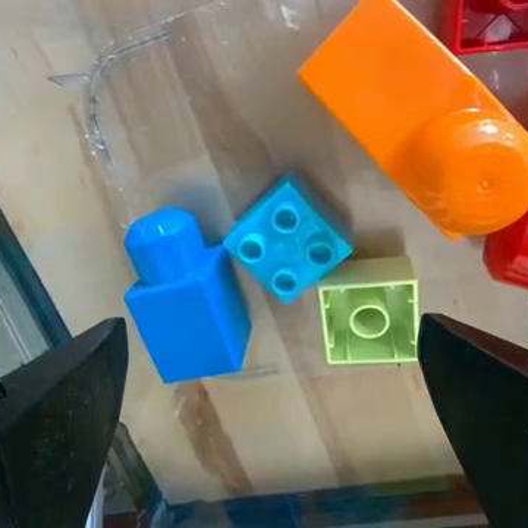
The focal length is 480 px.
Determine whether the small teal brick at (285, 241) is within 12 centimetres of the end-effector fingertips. yes
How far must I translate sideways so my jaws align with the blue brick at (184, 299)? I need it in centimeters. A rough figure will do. left: 3 centimetres
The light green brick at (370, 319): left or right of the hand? right
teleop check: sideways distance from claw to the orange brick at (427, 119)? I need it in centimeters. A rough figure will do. right: 4 centimetres
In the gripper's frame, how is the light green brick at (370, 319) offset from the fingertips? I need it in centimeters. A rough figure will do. right: 4 centimetres, then down: 2 centimetres, then forward: 5 centimetres
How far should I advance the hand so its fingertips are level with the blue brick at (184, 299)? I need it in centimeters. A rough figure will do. 5 centimetres
